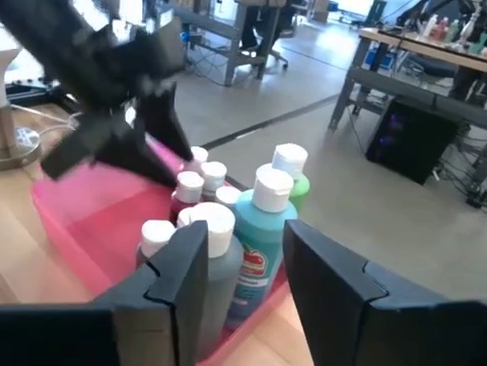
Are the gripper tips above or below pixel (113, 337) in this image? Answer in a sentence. In the image, the gripper tips are above pixel (113, 337).
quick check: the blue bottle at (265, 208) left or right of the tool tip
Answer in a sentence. I'm going with right.
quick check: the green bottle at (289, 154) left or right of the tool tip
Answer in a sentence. I'm going with right.
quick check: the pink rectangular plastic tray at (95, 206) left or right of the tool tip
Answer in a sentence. I'm going with left.
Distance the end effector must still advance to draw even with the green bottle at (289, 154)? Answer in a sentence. That'd be 17.2 cm.
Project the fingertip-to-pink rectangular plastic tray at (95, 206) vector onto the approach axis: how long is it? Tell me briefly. Roughly 27.2 cm ahead of the tips.
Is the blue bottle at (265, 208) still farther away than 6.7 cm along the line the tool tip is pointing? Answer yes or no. Yes.
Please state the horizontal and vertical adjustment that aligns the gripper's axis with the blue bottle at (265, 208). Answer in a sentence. Go 2.1 cm right and 5.0 cm down.
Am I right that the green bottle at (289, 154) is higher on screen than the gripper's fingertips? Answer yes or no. Yes.
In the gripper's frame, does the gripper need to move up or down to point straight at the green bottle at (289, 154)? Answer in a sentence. Shift down.
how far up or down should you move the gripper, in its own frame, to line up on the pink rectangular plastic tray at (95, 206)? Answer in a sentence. Shift 11.8 cm down.
